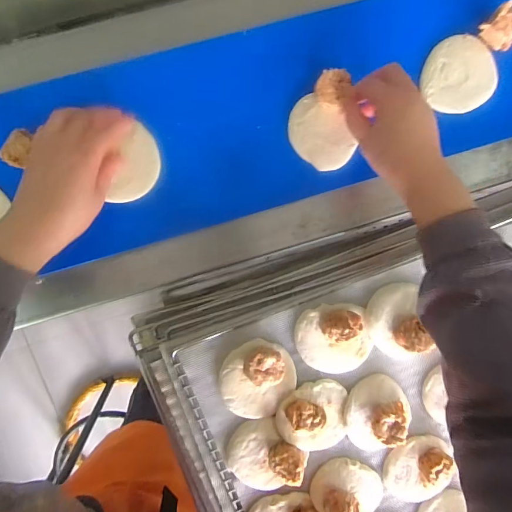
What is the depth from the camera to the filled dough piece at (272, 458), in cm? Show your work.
Edge pixels: (225, 454), (308, 454)
Physical span parallel to the image plane ≈ 9.2 cm
Span in pixels = 308 − 225 = 83 px
Focal length ≈ 380 px
Depth = focal length × physical span / span in pixels = 380 × 9.2 / 83 = 42.1 cm
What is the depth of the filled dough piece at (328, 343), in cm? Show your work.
Edge pixels: (294, 342), (372, 342)
Physical span parallel to the image plane ≈ 8.4 cm
Span in pixels = 372 − 294 = 78 px
Depth = focal length × physical span / span in pixels = 380 × 8.4 / 78 = 40.9 cm
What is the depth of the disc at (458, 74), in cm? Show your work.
Edge pixels: (458, 34), (458, 114)
Physical span parallel to the image plane ≈ 9.5 cm
Span in pixels = 114 − 34 = 80 px
Depth = focal length × physical span / span in pixels = 380 × 9.5 / 80 = 45.1 cm
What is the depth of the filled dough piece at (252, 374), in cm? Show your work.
Edge pixels: (257, 338), (257, 419)
Physical span parallel to the image plane ≈ 8.6 cm
Span in pixels = 419 − 338 = 81 px
Depth = focal length × physical span / span in pixels = 380 × 8.6 / 81 = 40.3 cm
